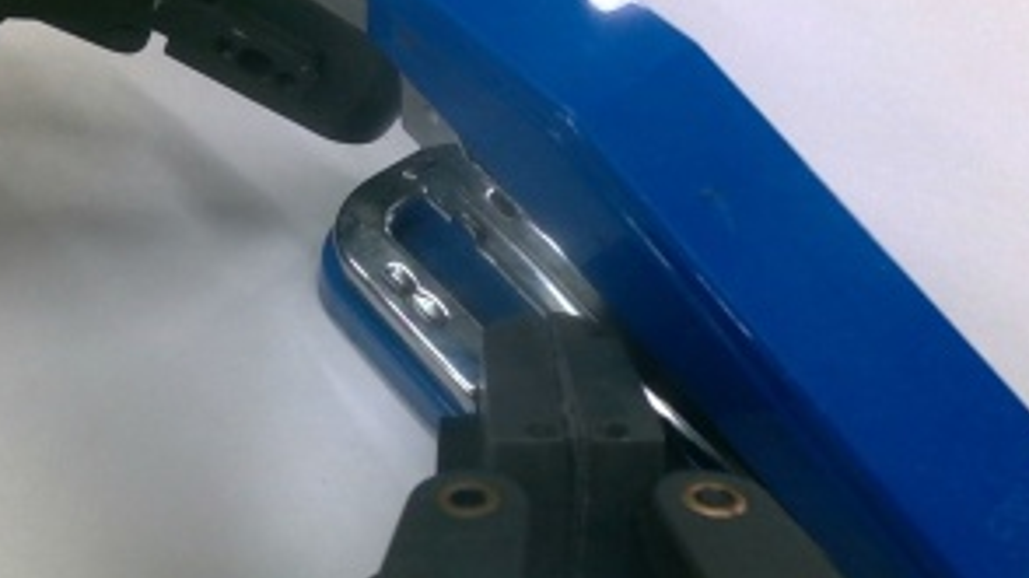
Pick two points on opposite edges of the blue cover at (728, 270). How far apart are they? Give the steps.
Actual size ≈ 2.8 cm
Endpoints: (642, 349), (821, 187)
Apparent size = √((821 - 642)² + (349 - 187)²) = 241 px
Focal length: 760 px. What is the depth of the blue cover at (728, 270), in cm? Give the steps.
Distance from the camera = focal length · actual size / apparent size = 760 · 2.8 / 241 = 8.8 cm
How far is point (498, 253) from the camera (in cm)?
11.5
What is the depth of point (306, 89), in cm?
12.3
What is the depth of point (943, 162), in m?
0.16
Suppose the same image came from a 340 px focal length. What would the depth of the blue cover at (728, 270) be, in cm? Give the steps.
Distance from the camera = focal length · actual size / apparent size = 340 · 2.8 / 241 = 4.0 cm
